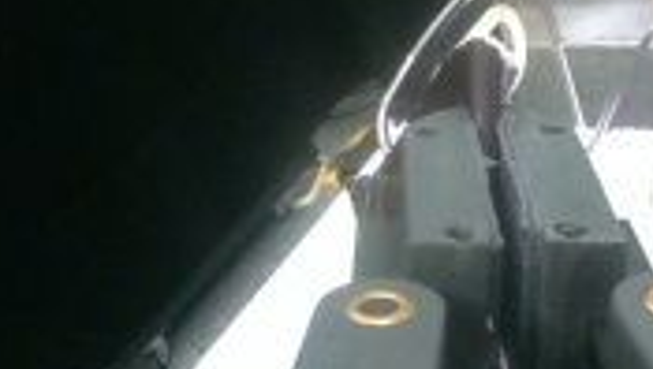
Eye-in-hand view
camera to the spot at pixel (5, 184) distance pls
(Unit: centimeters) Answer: 120.9 cm
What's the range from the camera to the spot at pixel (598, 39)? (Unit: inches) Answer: 14.9 in
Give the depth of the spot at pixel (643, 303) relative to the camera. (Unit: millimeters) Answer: 68 mm
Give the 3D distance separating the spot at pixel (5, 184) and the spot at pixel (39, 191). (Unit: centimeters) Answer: 5.3 cm
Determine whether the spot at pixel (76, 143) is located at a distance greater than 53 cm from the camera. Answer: Yes
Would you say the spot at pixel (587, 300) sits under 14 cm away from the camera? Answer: Yes
